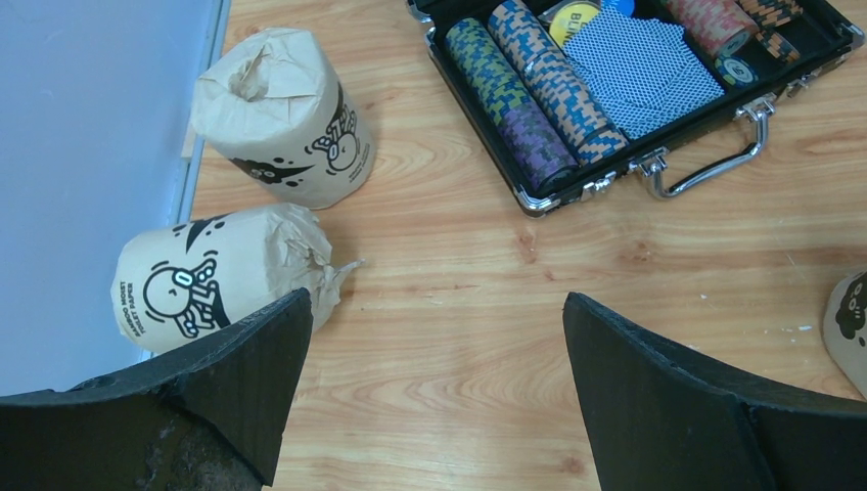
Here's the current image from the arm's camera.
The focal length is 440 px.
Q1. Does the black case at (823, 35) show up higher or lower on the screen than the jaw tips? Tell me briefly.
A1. The black case at (823, 35) is higher in the 2D image.

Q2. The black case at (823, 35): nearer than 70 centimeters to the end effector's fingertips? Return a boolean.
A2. true

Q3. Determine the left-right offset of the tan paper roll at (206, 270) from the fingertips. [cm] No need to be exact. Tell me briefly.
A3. Probably 16 centimeters to the left.

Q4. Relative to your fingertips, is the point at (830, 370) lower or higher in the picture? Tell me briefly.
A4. The point at (830, 370) is lower in the picture.

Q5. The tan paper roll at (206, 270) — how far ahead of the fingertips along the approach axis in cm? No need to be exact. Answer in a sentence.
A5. I'd say 9 centimeters.

